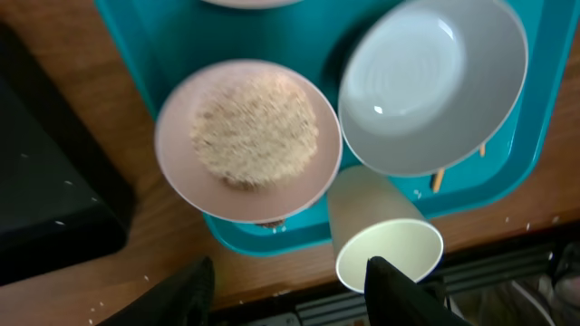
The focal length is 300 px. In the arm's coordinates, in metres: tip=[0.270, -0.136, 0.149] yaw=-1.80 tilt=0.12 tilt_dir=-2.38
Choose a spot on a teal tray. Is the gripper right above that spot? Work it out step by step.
Teal tray: at (176, 35)
Going straight down, the gripper lands at: (272, 116)
Error right in the image ≈ -0.062 m
Error up in the image ≈ 0.053 m
Image right, in the arm's axes = (cos(yaw), sin(yaw)) = (cos(-1.80), sin(-1.80)) = (-0.227, -0.974)
Image up, in the arm's axes = (-sin(yaw), cos(yaw)) = (0.974, -0.227)
Move = error right * image right + error up * image up = -0.062 * (-0.227, -0.974) + 0.053 * (0.974, -0.227) = (0.066, 0.048) m
Target = tip + move = (0.270, -0.136) + (0.066, 0.048) = (0.336, -0.088) m
Distance to move = sqrt(0.066^2 + 0.048^2) = 0.082 m
Lined up (within 0.02 m)? 0.082 >= 0.02, so no
